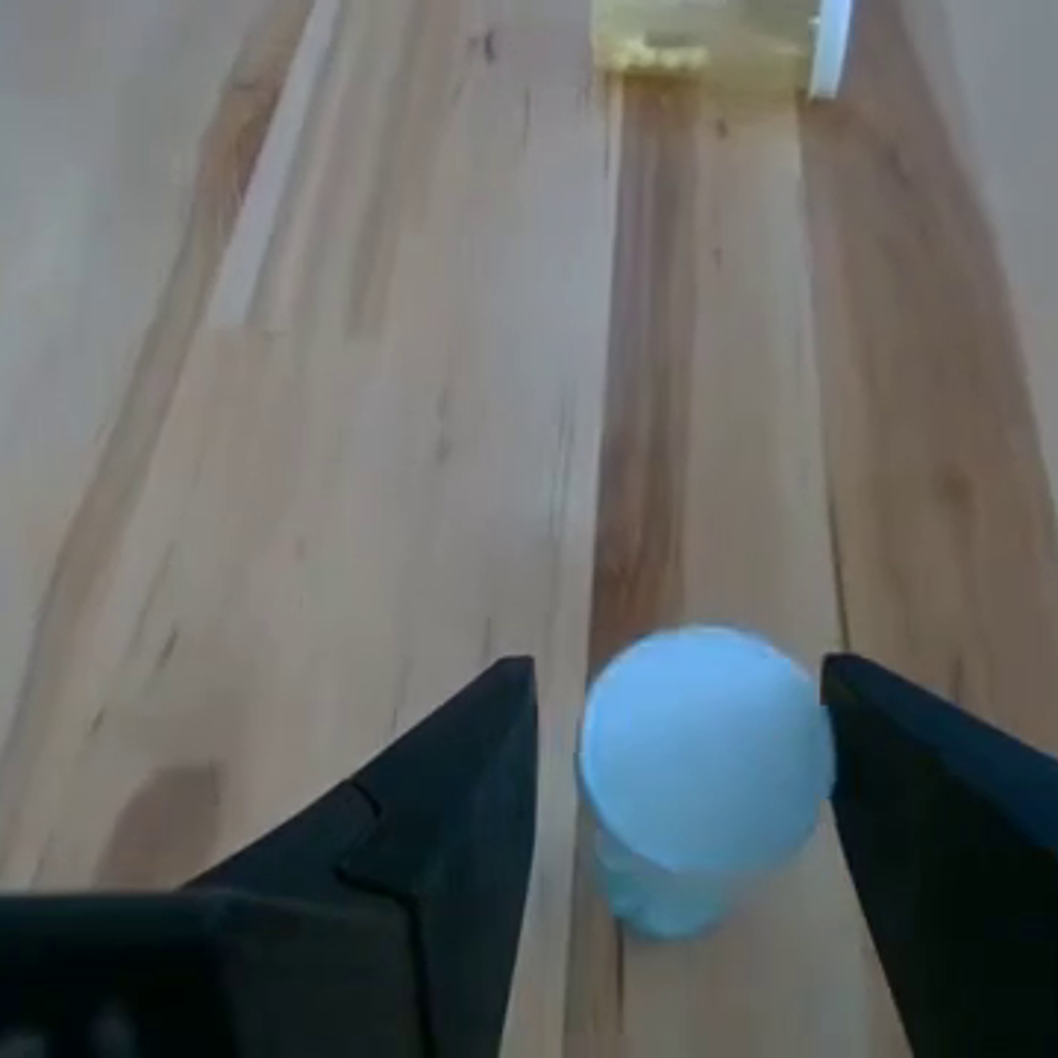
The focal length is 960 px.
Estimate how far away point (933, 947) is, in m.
0.079
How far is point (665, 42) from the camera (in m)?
0.250
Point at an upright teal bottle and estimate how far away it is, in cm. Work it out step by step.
Pixel: (706, 771)
Opposite edges: (590, 803), (834, 748)
Size in the image = √((834 − 590)² + (803 − 748)²) = 250 px
Physical size ≈ 2.5 cm
Distance from the camera = focal length × physical size / size in the image = 960 × 2.5 / 250 = 9.6 cm
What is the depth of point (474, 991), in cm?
7.5
